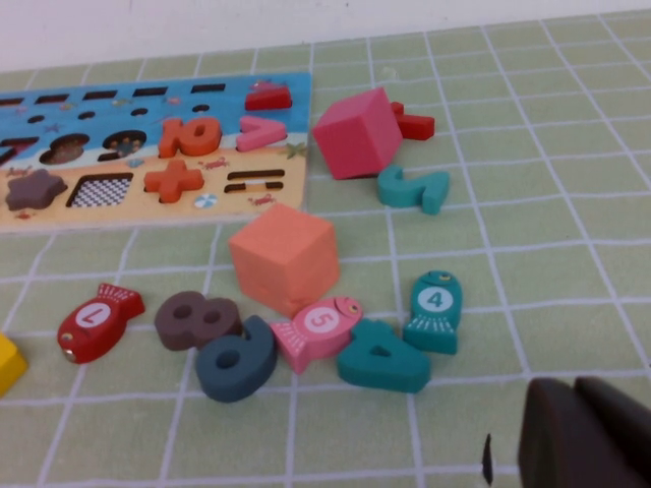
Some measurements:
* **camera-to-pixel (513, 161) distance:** 37.3 centimeters.
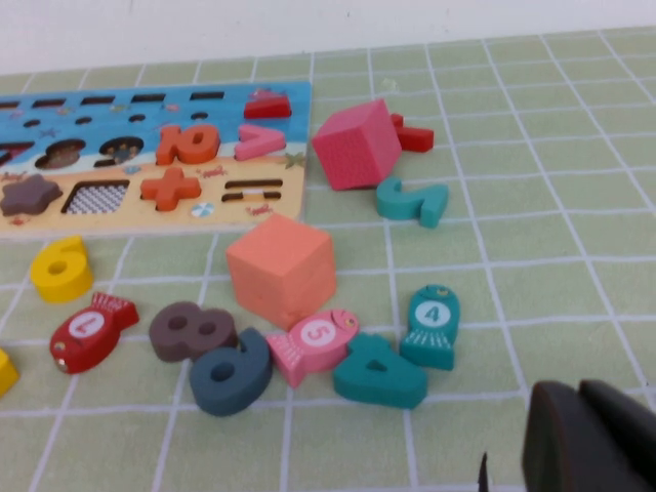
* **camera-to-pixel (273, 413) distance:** 25.4 centimeters.
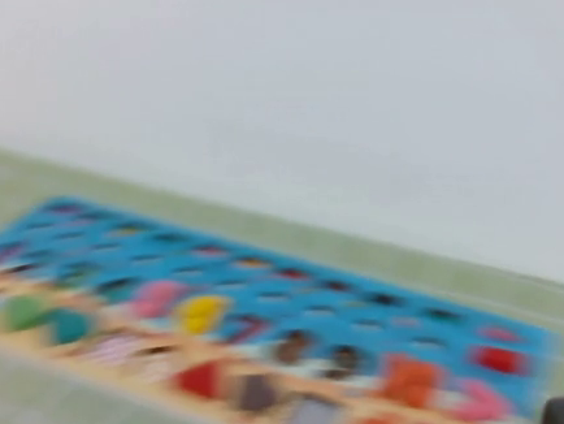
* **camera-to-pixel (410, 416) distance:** 49.1 centimeters.
